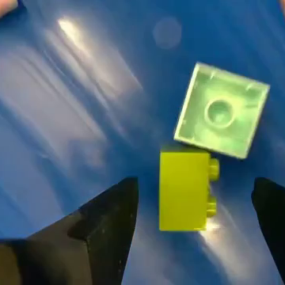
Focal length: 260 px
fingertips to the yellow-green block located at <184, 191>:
0.5 in
